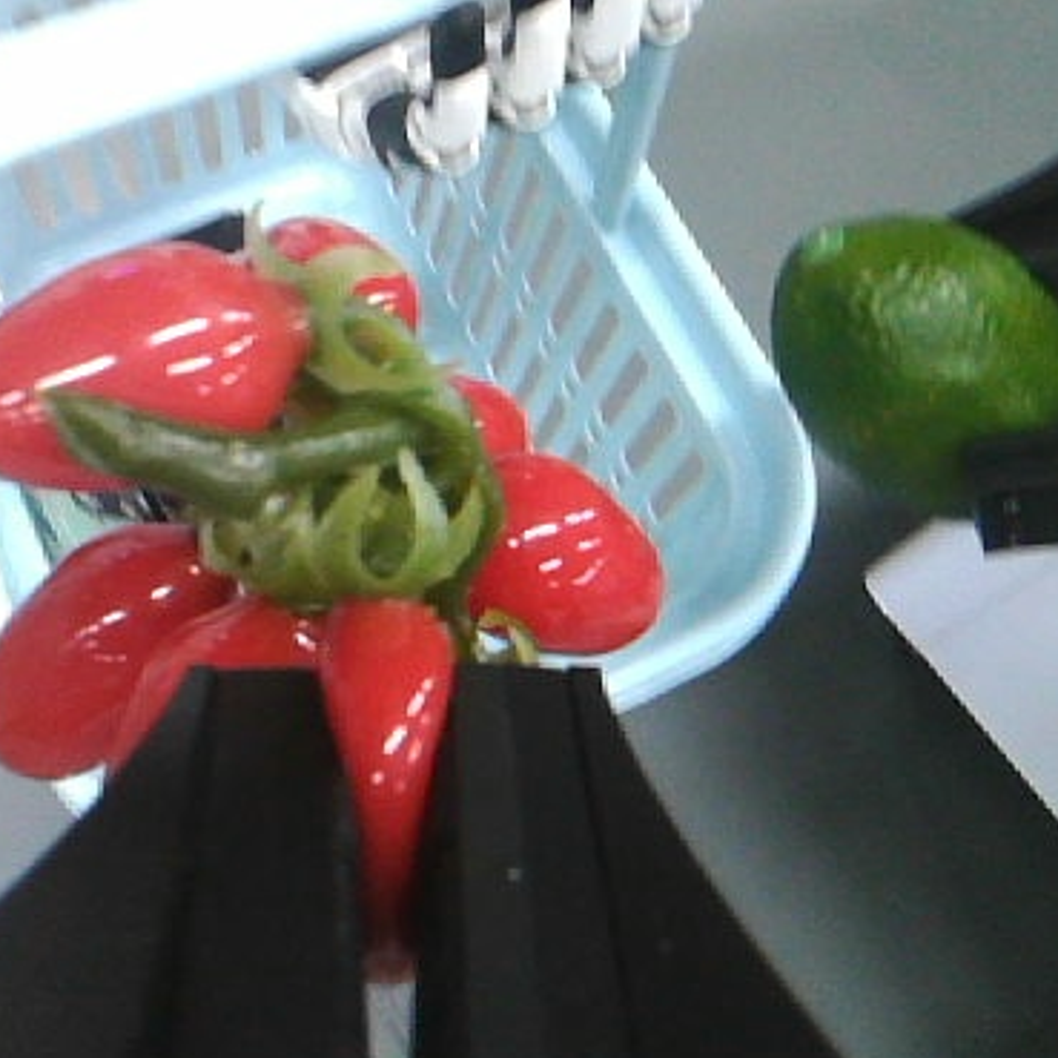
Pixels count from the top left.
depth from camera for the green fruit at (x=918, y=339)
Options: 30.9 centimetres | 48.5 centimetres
30.9 centimetres
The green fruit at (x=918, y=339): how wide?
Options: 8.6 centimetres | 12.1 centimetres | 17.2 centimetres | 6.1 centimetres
6.1 centimetres
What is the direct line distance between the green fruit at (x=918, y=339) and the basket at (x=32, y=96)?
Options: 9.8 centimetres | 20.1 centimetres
20.1 centimetres
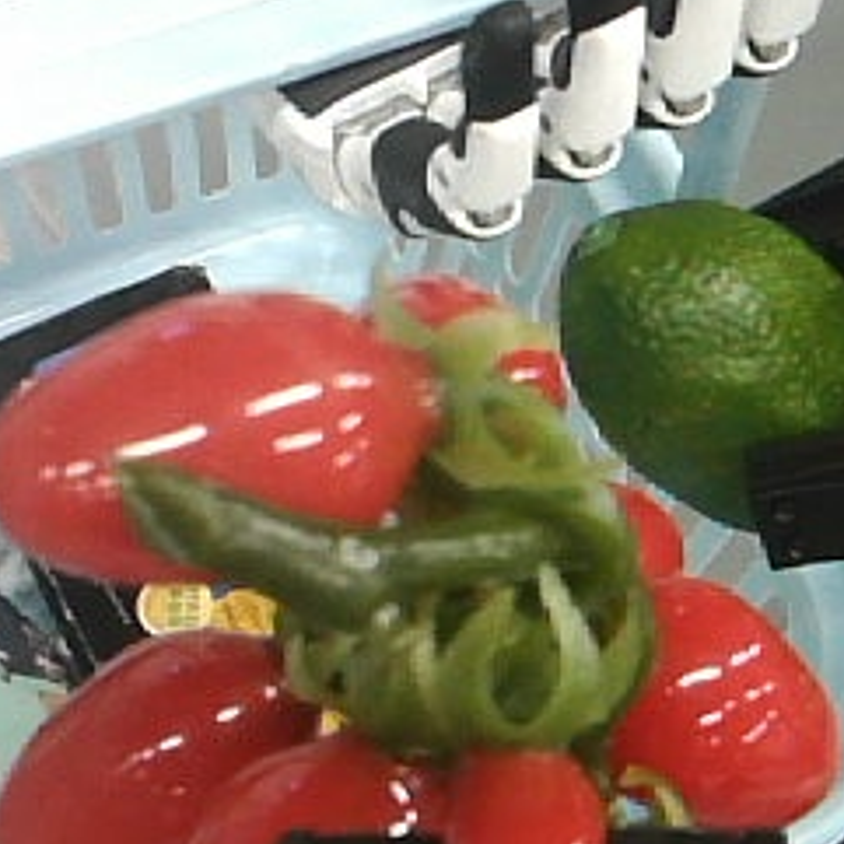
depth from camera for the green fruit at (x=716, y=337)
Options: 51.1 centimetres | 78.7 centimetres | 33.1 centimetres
33.1 centimetres
